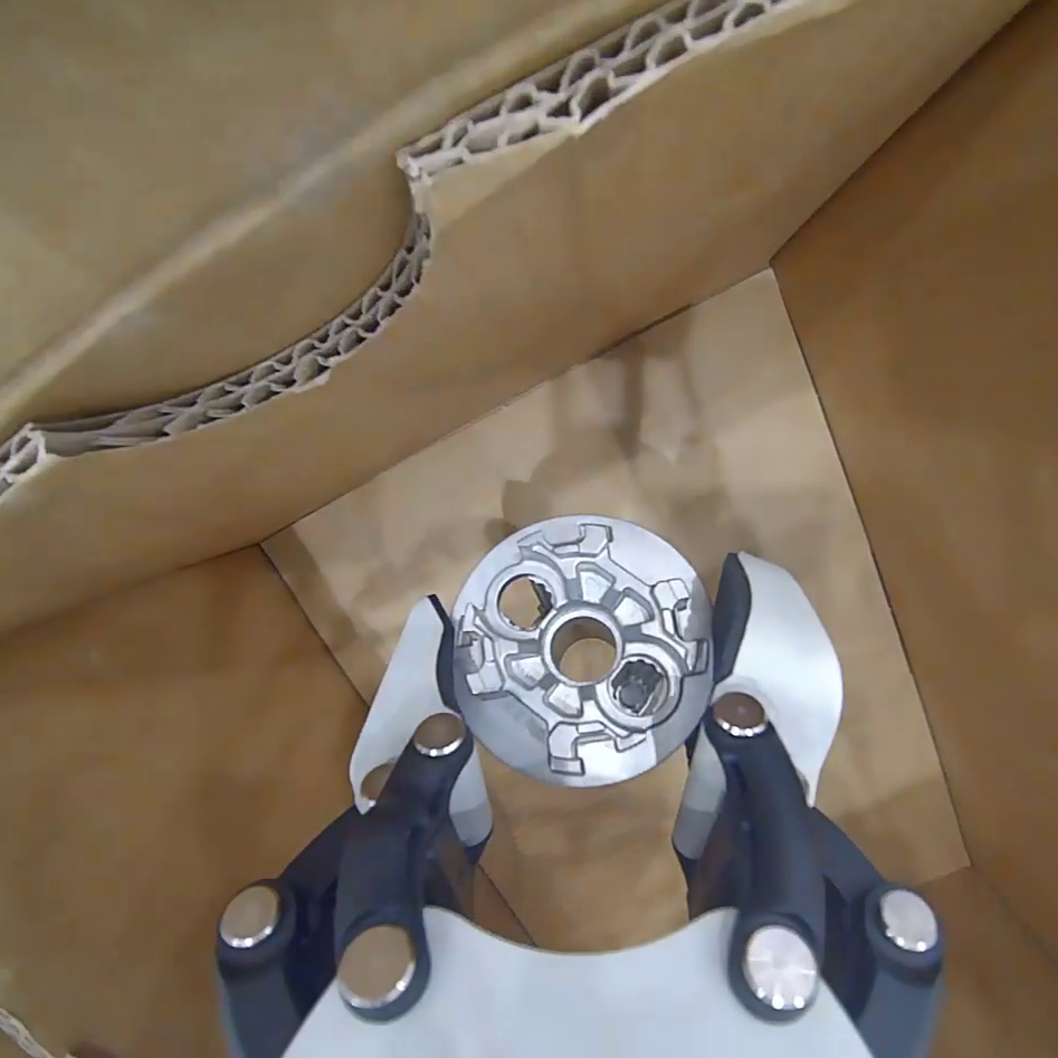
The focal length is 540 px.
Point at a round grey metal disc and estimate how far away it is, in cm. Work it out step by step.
Position in the image: (598, 575)
Endpoints: (577, 517), (588, 786)
Size in pixels = √((588 - 577)² + (786 - 517)²) = 269 px
True size ≈ 5.8 cm
Depth = focal length · true size / size in pixels = 540 · 5.8 / 269 = 11.6 cm
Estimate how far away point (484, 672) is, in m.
0.118
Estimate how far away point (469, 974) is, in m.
0.062
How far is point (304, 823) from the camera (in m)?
0.172
